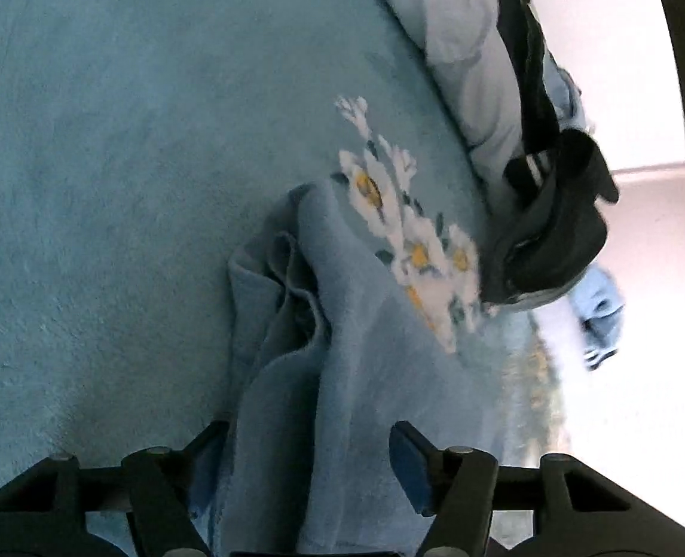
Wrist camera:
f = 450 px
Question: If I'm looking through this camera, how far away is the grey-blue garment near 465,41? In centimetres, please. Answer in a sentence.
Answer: The depth of the grey-blue garment near 465,41 is 31.3 cm.

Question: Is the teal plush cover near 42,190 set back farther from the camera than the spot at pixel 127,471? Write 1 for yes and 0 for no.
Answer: 1

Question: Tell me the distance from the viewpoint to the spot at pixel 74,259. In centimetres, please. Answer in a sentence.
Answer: In this image, the depth of the spot at pixel 74,259 is roughly 10.9 cm.

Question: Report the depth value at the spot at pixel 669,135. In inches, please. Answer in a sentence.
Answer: In this image, the depth of the spot at pixel 669,135 is roughly 56.8 in.

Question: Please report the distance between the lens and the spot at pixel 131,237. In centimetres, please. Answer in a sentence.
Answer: From the viewpoint of this photo, the spot at pixel 131,237 is 12.6 cm away.

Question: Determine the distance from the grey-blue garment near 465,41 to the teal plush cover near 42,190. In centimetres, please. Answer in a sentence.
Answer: The distance from the grey-blue garment near 465,41 to the teal plush cover near 42,190 is 32.3 cm.

